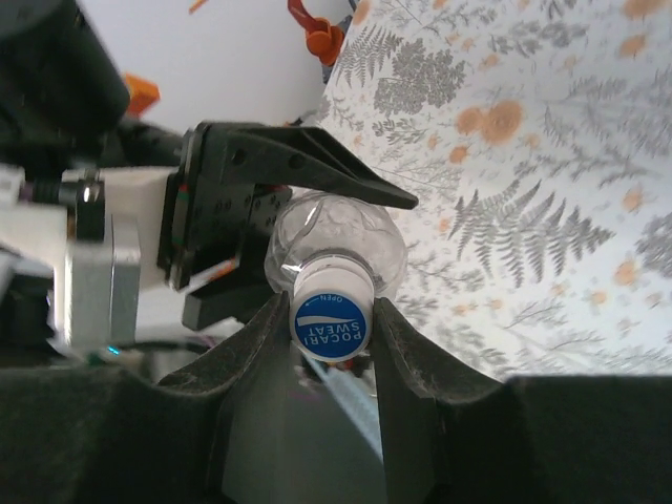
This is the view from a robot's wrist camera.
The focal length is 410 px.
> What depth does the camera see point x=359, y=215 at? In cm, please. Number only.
19.1
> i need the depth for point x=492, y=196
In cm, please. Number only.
42.0
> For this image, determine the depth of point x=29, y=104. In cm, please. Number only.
18.7
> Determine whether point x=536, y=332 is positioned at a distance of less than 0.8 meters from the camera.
yes
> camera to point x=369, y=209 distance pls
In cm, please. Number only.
20.0
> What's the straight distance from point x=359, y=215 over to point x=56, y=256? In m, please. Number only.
0.119
